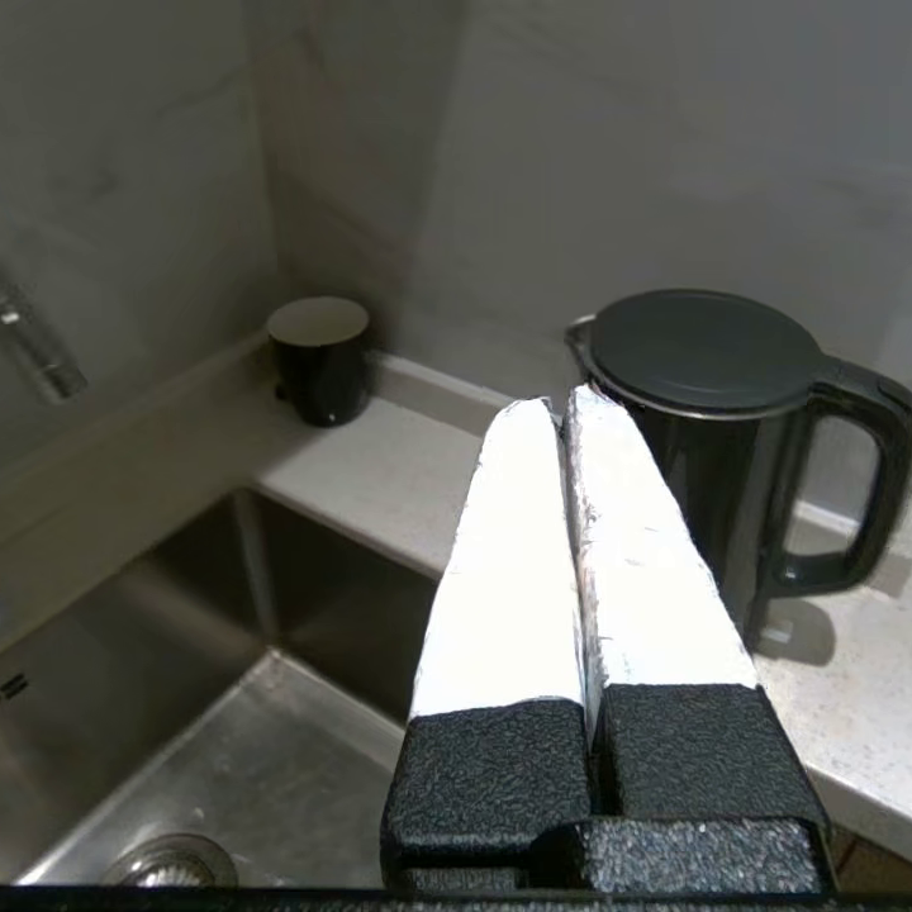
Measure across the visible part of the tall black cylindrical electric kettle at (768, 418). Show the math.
Actual span: about 19.9 cm
Endpoints: (690, 290), (866, 577)
Span in pixels = sqrt((866 - 690)^2 + (577 - 290)^2) = 337 px
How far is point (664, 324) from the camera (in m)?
0.471
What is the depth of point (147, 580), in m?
0.665
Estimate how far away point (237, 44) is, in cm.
67.9
